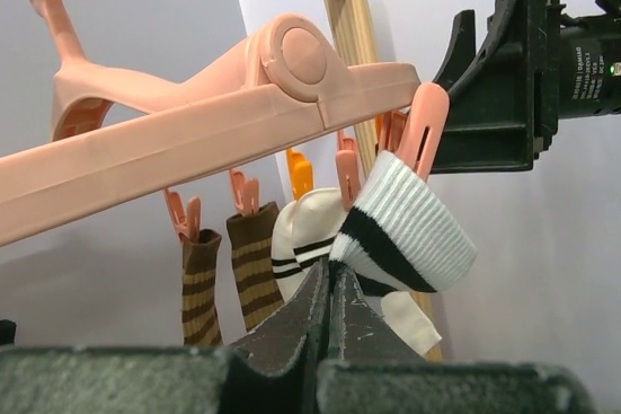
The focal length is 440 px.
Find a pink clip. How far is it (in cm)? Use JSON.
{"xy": [423, 130], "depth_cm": 16.7}
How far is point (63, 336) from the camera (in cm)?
38.4
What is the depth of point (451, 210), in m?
0.597
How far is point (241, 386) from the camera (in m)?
0.041
